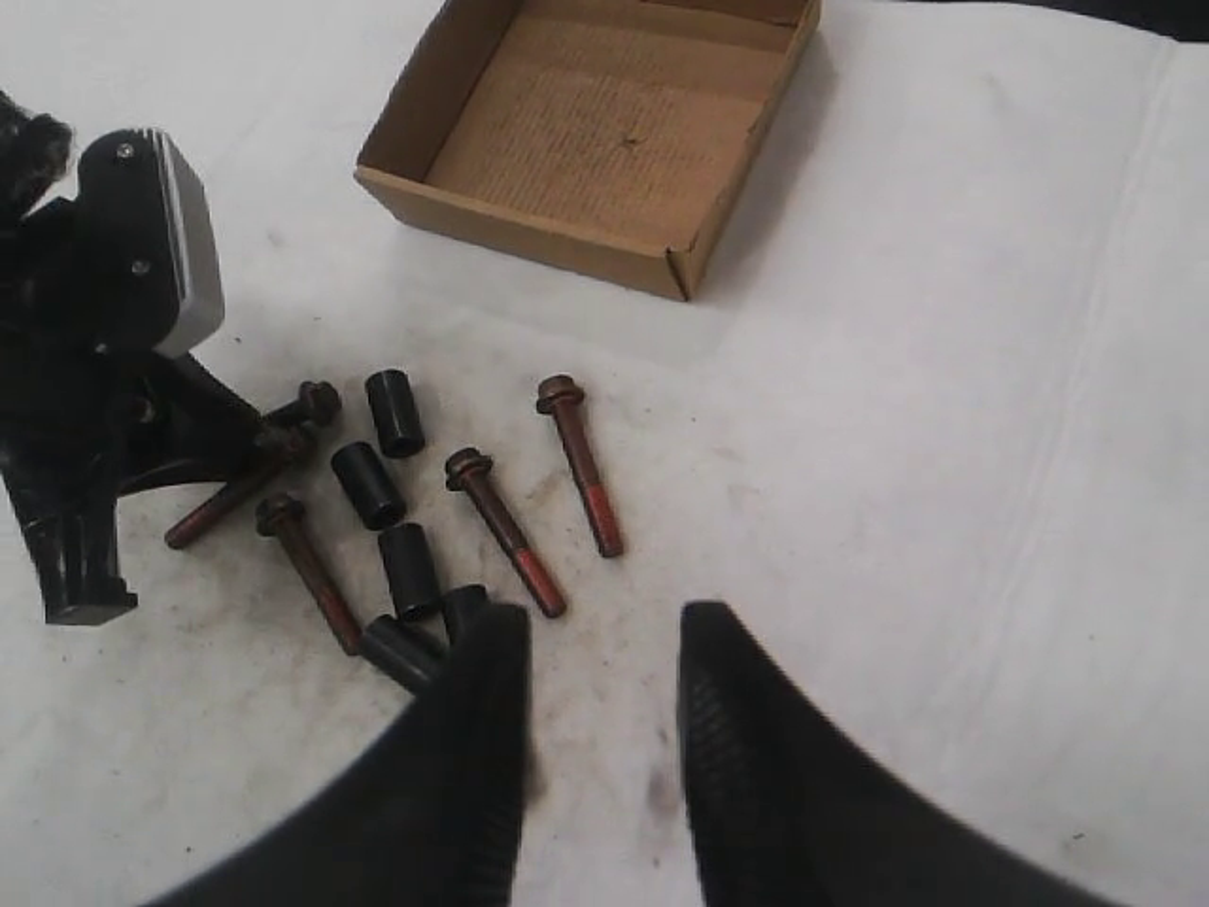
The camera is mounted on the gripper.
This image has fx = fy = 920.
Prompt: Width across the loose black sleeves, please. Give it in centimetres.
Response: 1.8 centimeters

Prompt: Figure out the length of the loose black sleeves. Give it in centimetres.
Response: 3.6 centimeters

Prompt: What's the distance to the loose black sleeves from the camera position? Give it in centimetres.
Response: 38.0 centimeters

